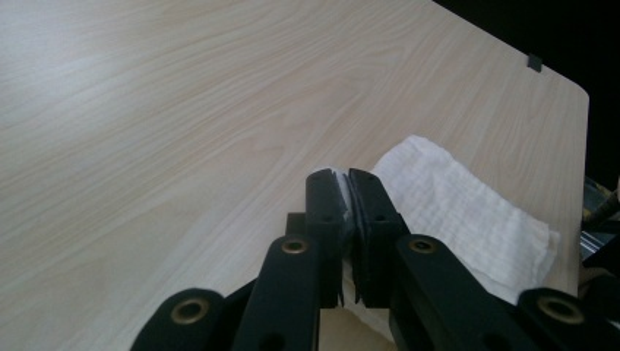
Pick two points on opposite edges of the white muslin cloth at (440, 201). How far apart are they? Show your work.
True span ≈ 14.7 cm
Endpoints: (382, 158), (543, 277)
Span in pixels = sqrt((543 - 382)^2 + (277 - 158)^2) = 200 px
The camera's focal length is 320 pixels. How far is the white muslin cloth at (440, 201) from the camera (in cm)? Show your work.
Depth = focal length * true span / span in pixels = 320 * 14.7 / 200 = 23.5 cm
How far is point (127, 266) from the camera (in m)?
0.17
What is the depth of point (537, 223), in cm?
26.5
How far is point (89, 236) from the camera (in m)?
0.17
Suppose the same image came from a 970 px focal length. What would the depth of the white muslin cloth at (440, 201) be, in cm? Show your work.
Depth = focal length * true span / span in pixels = 970 * 14.7 / 200 = 71.3 cm
